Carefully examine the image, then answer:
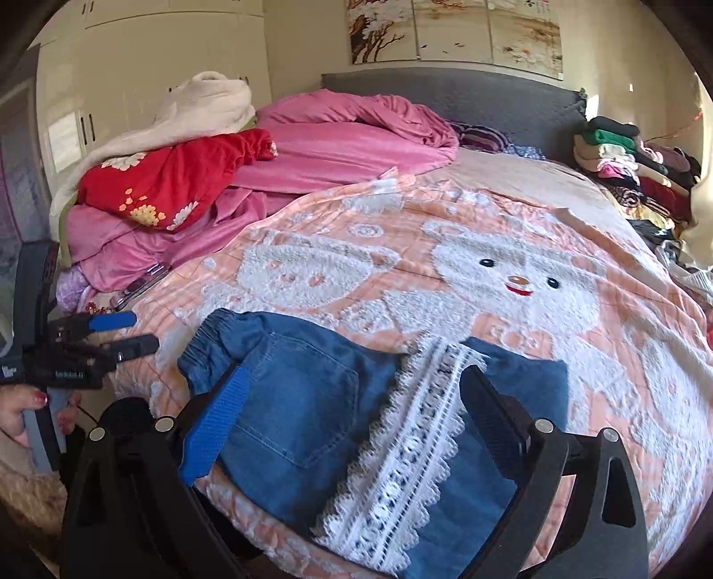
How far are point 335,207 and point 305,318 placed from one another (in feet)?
1.184

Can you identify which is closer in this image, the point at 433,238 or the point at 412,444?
the point at 412,444

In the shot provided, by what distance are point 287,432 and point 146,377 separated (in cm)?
23.4

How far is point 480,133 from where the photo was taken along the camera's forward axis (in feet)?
4.627

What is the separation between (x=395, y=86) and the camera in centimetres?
168.1

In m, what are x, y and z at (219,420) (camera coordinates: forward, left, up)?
(0.082, 0.048, -0.045)

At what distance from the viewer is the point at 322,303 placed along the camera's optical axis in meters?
0.353

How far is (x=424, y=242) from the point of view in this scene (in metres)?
0.453

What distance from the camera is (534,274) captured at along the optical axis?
360 millimetres

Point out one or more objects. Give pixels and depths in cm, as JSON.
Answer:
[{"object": "pants", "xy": [311, 401], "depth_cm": 22.1}]

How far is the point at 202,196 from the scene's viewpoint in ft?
1.617

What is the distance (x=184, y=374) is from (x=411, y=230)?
43.5 cm

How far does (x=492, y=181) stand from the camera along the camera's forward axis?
80.1 cm

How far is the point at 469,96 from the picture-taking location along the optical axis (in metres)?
1.470

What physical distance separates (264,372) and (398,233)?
359mm

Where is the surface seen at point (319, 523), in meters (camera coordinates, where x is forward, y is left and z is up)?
(0.141, 0.024, -0.163)

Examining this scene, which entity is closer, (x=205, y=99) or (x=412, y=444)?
(x=412, y=444)

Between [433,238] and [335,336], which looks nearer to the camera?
[335,336]
